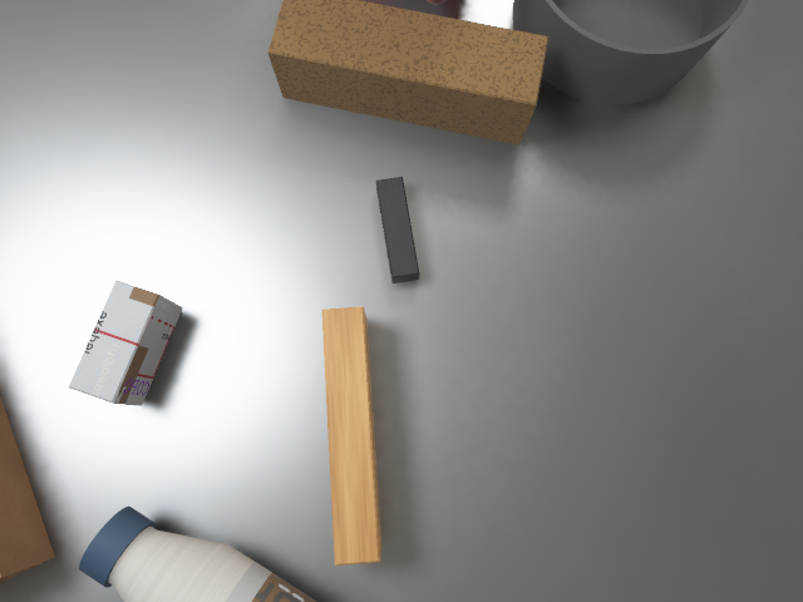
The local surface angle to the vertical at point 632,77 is 2°.
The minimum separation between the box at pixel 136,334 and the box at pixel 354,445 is 74mm.
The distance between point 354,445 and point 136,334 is 109mm.
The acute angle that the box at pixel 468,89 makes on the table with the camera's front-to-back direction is 81°.
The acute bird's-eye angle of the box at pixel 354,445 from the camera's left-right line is 86°.
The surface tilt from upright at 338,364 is 90°.
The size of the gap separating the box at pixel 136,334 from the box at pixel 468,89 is 124mm.
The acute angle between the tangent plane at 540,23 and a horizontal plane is 88°.
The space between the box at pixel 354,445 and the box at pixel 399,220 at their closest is 22mm.
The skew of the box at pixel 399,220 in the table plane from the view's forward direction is 12°.
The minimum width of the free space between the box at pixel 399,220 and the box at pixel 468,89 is 35mm.
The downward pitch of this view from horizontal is 78°.
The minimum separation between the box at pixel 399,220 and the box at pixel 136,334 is 106mm.
